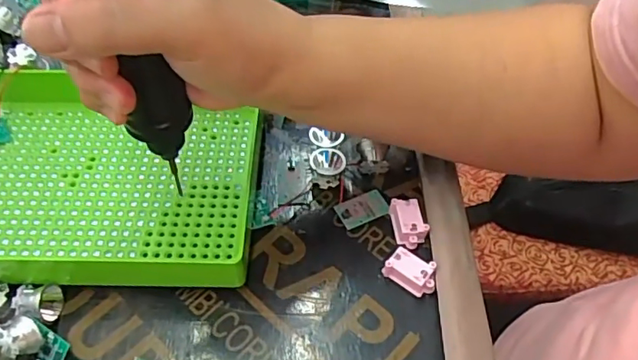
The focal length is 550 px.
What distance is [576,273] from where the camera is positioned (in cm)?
63.0

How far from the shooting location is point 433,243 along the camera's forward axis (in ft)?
1.067

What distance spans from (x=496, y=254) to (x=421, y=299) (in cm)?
35.4

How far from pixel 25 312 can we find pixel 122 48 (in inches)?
6.90

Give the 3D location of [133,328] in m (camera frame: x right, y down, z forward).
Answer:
(-0.104, 0.084, 0.307)

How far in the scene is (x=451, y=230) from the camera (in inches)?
13.08

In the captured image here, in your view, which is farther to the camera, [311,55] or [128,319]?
[128,319]

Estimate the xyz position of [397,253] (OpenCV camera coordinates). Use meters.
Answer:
(0.046, 0.043, 0.320)

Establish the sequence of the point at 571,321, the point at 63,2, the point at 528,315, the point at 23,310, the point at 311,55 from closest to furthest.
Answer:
1. the point at 63,2
2. the point at 311,55
3. the point at 23,310
4. the point at 571,321
5. the point at 528,315

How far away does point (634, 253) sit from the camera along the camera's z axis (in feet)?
2.086

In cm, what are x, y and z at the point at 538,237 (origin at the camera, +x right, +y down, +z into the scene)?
(26.2, 6.9, 65.2)

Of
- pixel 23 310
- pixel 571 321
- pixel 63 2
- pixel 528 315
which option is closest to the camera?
pixel 63 2

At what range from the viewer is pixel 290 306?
31.6cm

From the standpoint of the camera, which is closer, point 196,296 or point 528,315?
point 196,296

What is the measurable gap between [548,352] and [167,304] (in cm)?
24.8

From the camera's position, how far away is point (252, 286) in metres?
0.324

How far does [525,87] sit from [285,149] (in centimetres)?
16.5

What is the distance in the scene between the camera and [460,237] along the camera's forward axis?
33.1 centimetres

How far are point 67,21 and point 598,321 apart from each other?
0.324 meters

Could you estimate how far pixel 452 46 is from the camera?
0.290 meters

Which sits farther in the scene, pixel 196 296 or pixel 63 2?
pixel 196 296

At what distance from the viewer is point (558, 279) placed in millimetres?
625

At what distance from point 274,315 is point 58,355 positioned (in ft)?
0.382
